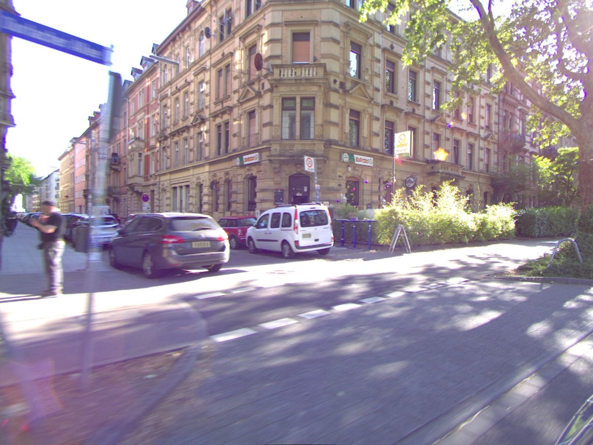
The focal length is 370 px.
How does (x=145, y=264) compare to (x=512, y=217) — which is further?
(x=512, y=217)

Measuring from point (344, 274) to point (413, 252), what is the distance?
236 inches

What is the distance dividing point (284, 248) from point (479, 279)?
6446 millimetres

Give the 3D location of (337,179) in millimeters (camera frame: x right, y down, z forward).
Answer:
(2284, -2294, 20346)

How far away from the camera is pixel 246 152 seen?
72.7 feet

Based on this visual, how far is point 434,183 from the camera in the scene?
26762 millimetres

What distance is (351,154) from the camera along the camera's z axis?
20.7 meters

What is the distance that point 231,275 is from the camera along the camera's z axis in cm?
818

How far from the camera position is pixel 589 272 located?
868 cm

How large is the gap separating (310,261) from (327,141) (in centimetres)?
1023

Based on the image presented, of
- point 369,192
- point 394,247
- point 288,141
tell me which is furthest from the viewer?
point 369,192

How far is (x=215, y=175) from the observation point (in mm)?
25919

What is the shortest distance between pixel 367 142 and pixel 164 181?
66.8 ft

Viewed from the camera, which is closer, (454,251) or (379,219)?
(454,251)

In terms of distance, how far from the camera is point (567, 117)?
11.0 metres

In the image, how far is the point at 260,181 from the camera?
2119cm

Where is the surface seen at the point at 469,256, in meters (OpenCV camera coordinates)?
(6.10, 1.15, 12.93)

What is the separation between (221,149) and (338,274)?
18.8m

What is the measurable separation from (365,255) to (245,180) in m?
12.0

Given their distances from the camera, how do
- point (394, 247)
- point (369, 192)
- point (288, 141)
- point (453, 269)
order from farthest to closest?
point (369, 192)
point (288, 141)
point (394, 247)
point (453, 269)

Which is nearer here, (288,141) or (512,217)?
(288,141)

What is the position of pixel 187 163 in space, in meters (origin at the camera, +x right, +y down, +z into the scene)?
(-8.62, -4.47, 29.14)

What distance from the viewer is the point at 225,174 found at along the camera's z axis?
81.3 feet
